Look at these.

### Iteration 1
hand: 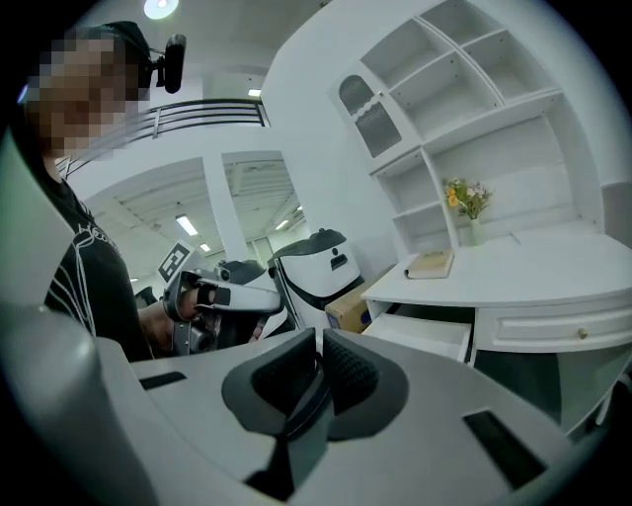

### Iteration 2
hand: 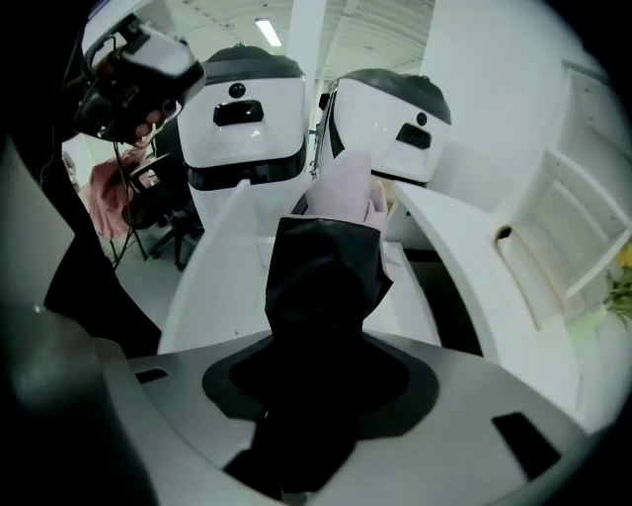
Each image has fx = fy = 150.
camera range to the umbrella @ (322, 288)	0.08 m
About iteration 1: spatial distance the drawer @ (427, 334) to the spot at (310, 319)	0.76 m
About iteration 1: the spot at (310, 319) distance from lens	1.01 m
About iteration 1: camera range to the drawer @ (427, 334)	0.42 m
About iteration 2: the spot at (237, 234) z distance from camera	0.20 m
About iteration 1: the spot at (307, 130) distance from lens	1.35 m
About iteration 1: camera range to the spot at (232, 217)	1.44 m
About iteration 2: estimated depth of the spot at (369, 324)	0.26 m
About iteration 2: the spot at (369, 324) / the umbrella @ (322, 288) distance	0.23 m
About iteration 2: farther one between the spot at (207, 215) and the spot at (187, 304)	The spot at (207, 215)
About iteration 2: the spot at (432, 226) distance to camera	0.16 m
